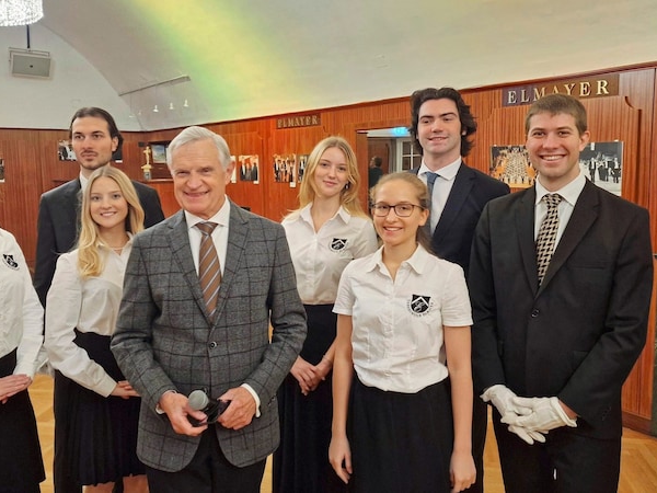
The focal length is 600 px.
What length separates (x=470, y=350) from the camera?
2.25 m

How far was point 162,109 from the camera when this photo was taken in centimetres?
1069

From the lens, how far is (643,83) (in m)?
4.34

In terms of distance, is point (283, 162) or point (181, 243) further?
point (283, 162)

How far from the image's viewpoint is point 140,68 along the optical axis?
10.0 meters

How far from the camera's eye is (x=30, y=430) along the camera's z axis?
7.69 ft

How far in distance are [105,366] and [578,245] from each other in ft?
6.18

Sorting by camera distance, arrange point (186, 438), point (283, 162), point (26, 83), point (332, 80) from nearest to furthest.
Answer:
1. point (186, 438)
2. point (332, 80)
3. point (283, 162)
4. point (26, 83)

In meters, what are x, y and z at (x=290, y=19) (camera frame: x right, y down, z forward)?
(-0.42, -2.50, 6.64)

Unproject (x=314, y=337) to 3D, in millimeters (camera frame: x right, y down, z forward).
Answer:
(-63, 415, 2750)

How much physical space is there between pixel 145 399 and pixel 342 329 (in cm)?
81

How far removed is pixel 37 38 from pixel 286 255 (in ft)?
34.8

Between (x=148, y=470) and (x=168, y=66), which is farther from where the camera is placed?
(x=168, y=66)

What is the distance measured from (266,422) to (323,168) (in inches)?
49.6

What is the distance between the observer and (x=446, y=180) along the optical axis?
2.78 m

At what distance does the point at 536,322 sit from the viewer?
2.19 metres

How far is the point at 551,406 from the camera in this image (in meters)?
2.11

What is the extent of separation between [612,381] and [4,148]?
436 inches

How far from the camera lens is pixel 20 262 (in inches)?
94.1

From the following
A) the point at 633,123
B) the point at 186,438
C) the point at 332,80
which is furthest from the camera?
the point at 332,80

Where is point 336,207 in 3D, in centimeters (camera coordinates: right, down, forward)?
(4, -19, 289)

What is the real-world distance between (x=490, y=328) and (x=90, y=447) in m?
1.70

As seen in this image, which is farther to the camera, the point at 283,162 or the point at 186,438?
the point at 283,162
